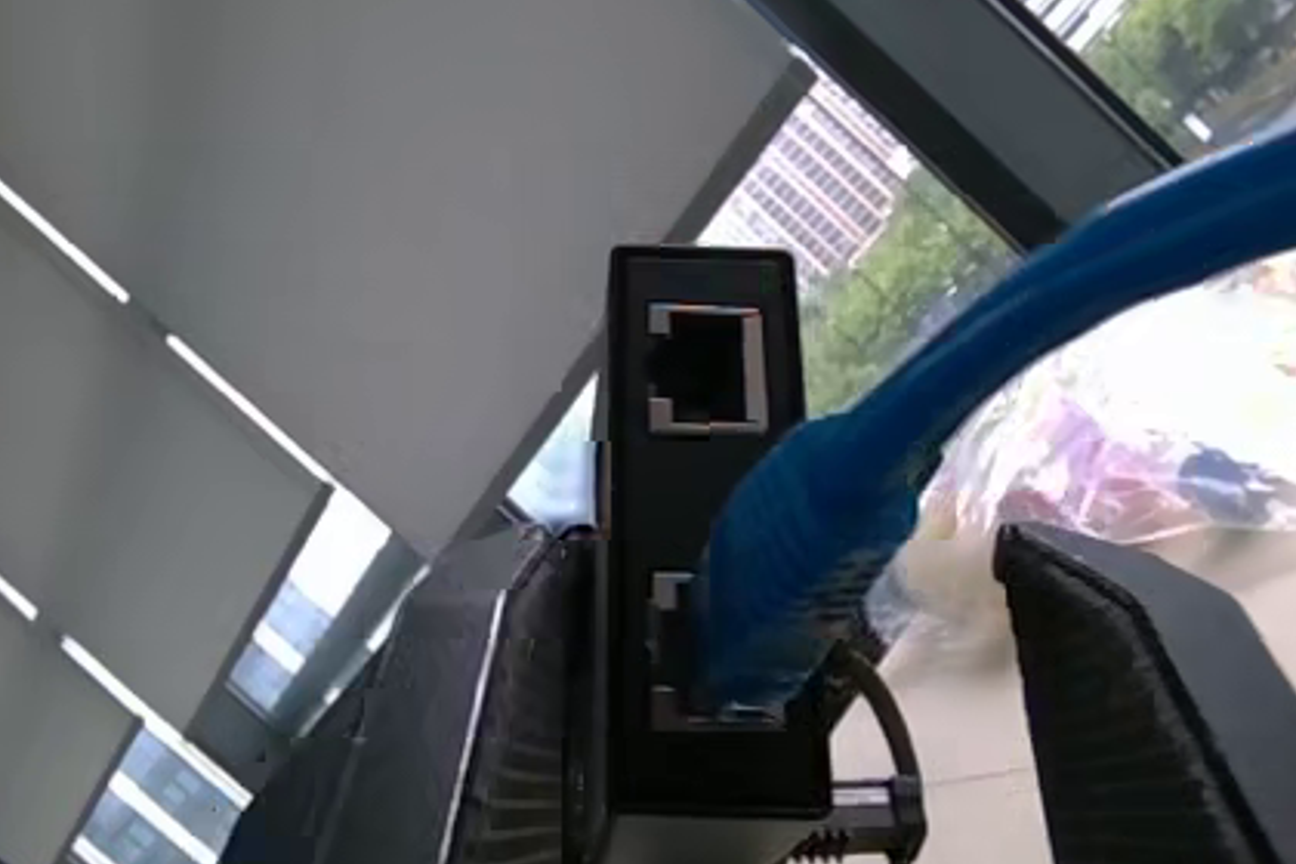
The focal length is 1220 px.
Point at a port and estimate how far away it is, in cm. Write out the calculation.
Position in the image: (705, 350)
Opposite edges: (708, 307), (708, 433)
Size in pixels = 433 - 307 = 126 px
Real size ≈ 1.3 cm
Depth = focal length · real size / size in pixels = 1220 · 1.3 / 126 = 12.6 cm
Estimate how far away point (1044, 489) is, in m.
0.569
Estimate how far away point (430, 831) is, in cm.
6.2
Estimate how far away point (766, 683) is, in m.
0.097
